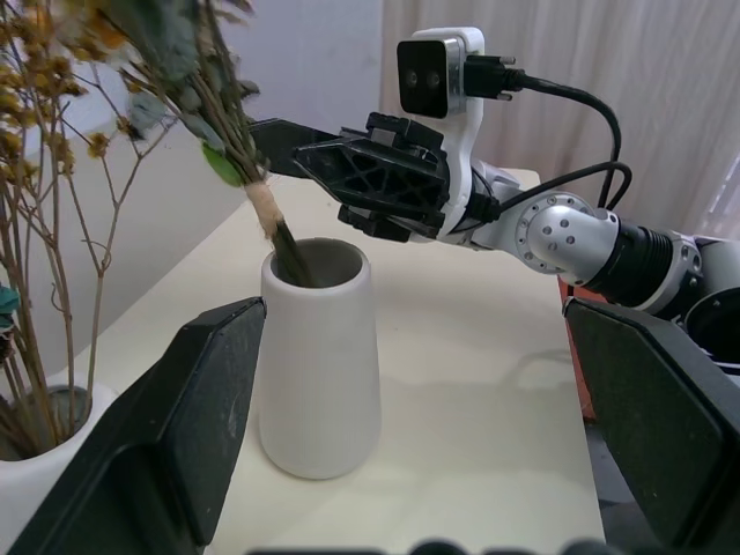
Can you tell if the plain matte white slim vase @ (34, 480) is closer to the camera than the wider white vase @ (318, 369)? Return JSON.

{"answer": true}

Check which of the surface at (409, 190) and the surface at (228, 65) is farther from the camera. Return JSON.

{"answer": "surface at (409, 190)"}

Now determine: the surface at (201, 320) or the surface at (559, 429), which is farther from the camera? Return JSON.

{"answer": "surface at (559, 429)"}

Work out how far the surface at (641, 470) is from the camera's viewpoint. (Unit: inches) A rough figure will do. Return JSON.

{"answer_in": 3}

